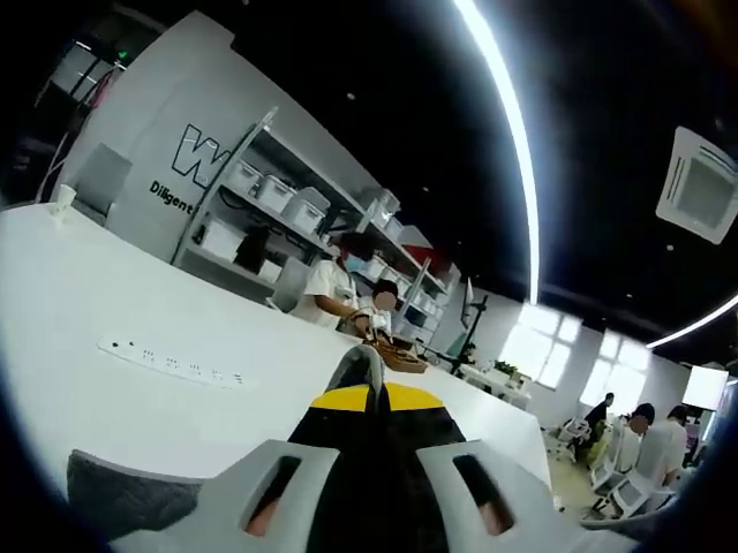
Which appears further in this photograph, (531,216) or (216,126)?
(531,216)

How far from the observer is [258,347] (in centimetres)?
53.6

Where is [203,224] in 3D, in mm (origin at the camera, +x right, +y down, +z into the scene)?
(-1521, -473, 1773)

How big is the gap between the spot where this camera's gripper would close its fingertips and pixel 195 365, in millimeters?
344

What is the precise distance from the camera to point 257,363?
45.2 centimetres

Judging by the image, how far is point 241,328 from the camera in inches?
22.76

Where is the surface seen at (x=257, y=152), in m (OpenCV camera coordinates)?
(-1.154, -1.241, 2.021)

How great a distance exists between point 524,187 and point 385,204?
5.252 feet

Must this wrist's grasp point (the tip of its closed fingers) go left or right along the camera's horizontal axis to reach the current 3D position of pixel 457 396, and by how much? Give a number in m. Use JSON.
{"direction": "right", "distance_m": 0.405}

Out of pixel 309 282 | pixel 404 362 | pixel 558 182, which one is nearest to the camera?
pixel 404 362

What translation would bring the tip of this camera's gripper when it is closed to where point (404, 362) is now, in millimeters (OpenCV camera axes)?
(149, 356, 984)

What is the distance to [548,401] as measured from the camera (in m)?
3.939

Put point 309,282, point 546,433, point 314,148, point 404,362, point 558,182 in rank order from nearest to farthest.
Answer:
1. point 404,362
2. point 309,282
3. point 558,182
4. point 314,148
5. point 546,433

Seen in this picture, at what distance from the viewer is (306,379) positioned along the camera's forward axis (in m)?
0.509

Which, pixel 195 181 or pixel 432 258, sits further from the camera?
pixel 432 258

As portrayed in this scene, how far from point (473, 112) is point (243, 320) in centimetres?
234.9

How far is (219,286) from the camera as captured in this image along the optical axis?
7.274 ft

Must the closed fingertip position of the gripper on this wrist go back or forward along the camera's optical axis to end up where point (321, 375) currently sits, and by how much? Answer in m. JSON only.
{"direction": "forward", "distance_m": 0.463}

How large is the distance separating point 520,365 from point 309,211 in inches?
207.40

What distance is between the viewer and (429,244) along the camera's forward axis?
485.2 cm

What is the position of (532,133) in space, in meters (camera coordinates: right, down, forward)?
(1.465, -1.326, 1.607)

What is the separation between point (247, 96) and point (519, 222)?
3.735 m

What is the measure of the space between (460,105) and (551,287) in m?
4.192

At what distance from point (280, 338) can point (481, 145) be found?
2.488 metres

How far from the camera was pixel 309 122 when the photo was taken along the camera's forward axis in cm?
241.3

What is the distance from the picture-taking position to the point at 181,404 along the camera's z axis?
199mm

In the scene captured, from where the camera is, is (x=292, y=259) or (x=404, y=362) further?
(x=292, y=259)
